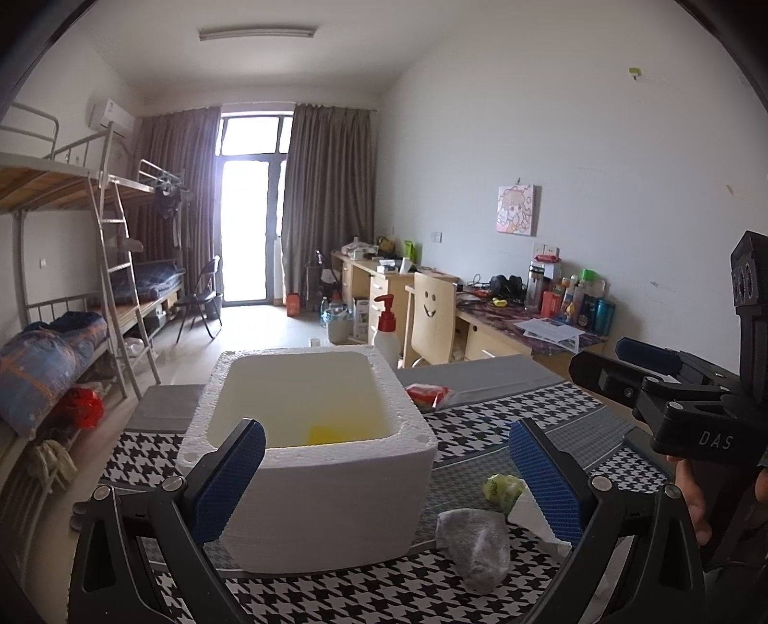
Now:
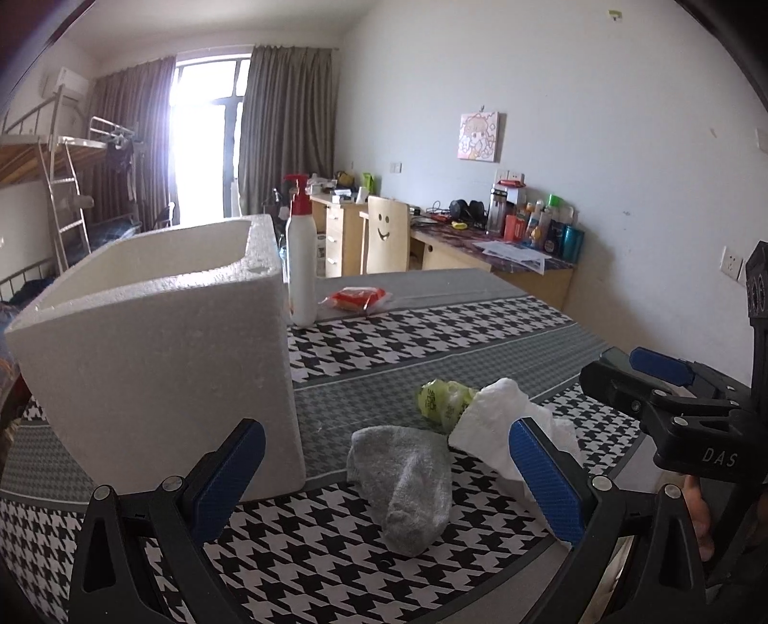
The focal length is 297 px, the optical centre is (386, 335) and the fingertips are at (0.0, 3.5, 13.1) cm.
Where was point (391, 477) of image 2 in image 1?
[469, 544]
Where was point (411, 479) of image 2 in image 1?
[484, 545]
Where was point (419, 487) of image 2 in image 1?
[489, 550]
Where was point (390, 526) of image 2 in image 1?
[474, 575]
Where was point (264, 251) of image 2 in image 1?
[414, 411]
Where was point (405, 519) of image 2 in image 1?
[483, 570]
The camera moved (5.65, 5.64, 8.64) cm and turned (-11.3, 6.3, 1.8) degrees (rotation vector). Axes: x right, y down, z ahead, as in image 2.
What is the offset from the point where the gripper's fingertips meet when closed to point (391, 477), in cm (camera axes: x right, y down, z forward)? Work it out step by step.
Match in image 1: (469, 544)
Lens distortion: too large to triangulate
Estimated depth ≈ 19.0 cm
Right of the camera ≈ 0.4 cm
Down from the camera ≈ 9.9 cm
From the fingertips = (right, down, depth) - fingertips = (0.4, 9.9, 19.0) - (0.0, 3.5, 13.1) = (0.4, 6.4, 5.9) cm
Is that point where the fingertips would close? no
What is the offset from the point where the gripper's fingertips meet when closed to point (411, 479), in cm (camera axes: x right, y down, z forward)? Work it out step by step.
Match in image 1: (484, 545)
Lens distortion: too large to triangulate
Estimated depth ≈ 18.0 cm
Right of the camera ≈ 1.7 cm
Down from the camera ≈ 9.6 cm
From the fingertips = (right, down, depth) - fingertips = (1.7, 9.6, 18.0) - (0.0, 3.5, 13.1) = (1.7, 6.1, 4.9) cm
Is that point where the fingertips would close? no
